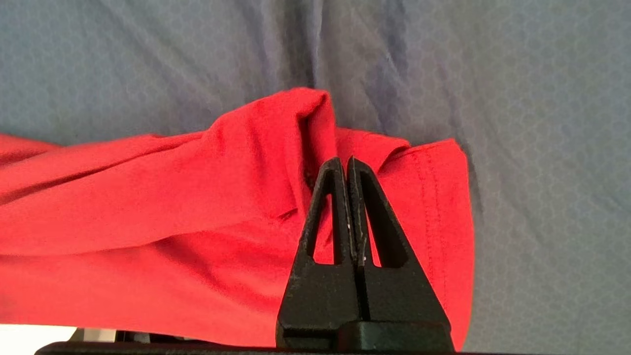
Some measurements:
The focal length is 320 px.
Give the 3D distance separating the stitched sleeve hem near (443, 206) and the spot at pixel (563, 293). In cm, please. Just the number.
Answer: 8.9
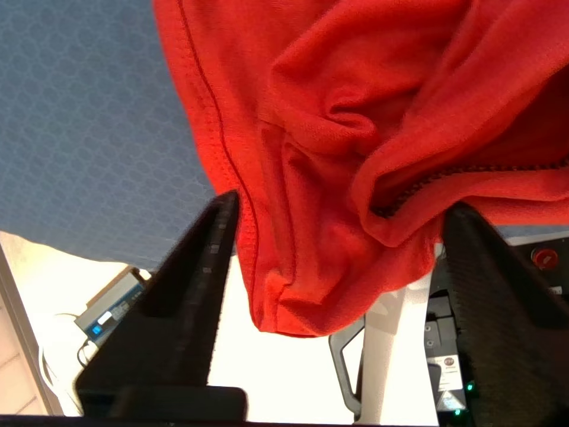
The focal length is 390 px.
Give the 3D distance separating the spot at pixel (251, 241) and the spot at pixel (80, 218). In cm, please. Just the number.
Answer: 10.2
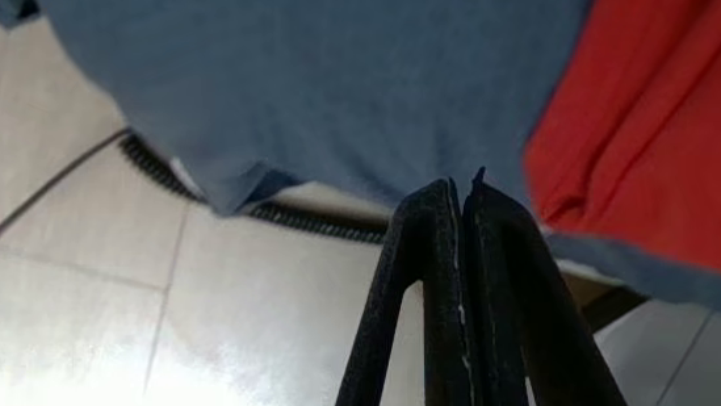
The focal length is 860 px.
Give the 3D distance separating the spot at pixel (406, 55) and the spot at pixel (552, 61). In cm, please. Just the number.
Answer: 3.8
